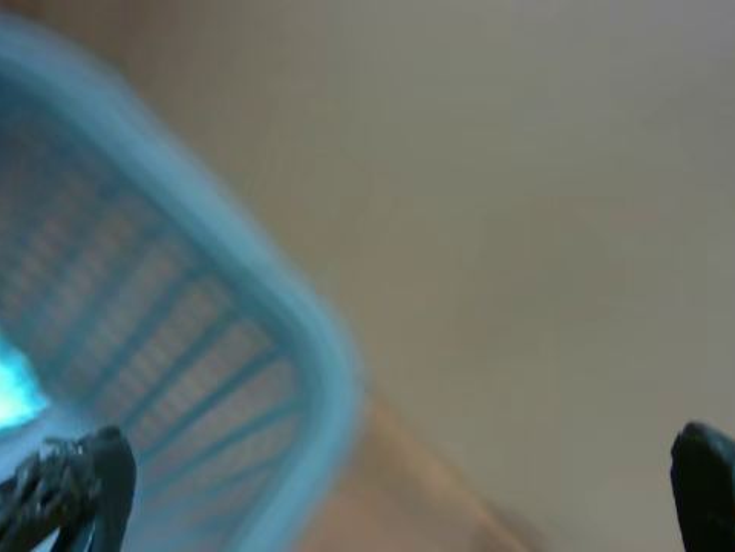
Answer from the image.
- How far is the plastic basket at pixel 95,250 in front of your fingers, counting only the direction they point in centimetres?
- 21.5 cm along the approach axis.
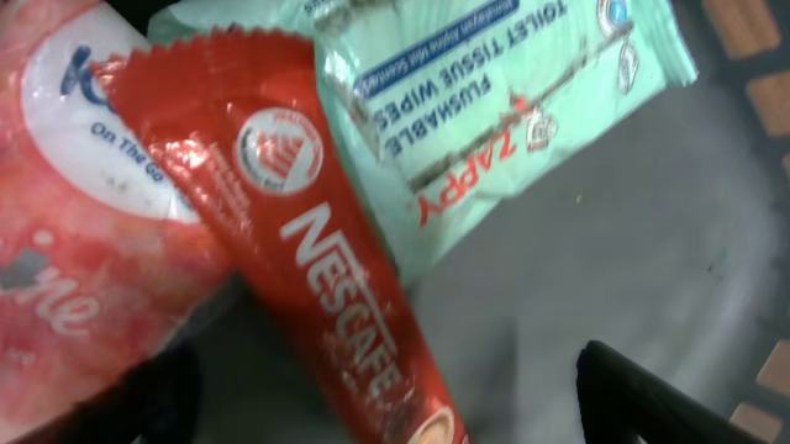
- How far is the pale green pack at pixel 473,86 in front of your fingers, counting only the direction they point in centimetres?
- 2.4 cm along the approach axis.
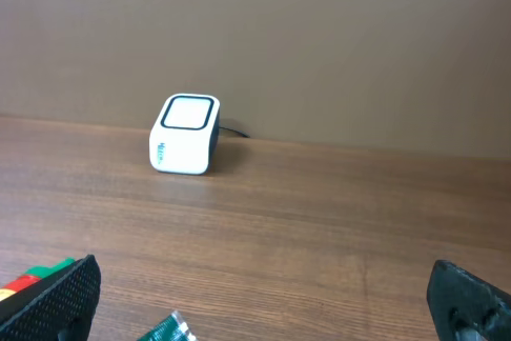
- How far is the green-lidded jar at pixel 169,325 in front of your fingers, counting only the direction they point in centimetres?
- 12.2 cm along the approach axis.
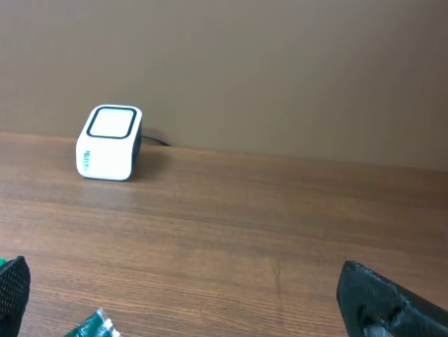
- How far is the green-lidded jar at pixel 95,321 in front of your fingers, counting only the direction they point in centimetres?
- 12.2 cm along the approach axis.
